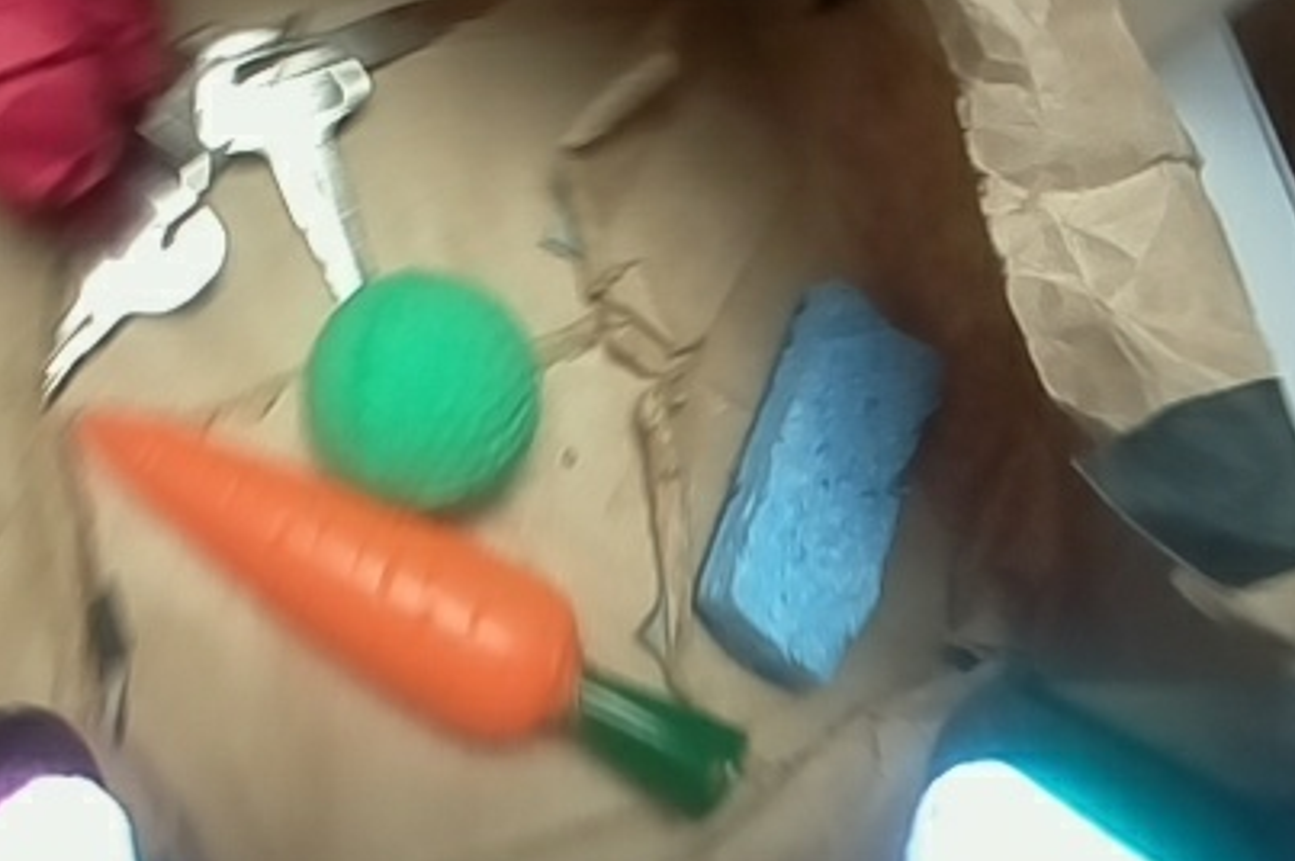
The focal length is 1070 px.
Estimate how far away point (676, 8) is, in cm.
22.3
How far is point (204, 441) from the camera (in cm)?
19.1
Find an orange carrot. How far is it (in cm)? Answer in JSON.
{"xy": [339, 567], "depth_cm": 18.2}
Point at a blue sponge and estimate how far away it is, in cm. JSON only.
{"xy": [827, 483], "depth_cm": 19.3}
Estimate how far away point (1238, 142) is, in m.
0.253
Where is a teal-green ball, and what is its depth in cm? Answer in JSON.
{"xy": [422, 390], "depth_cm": 17.5}
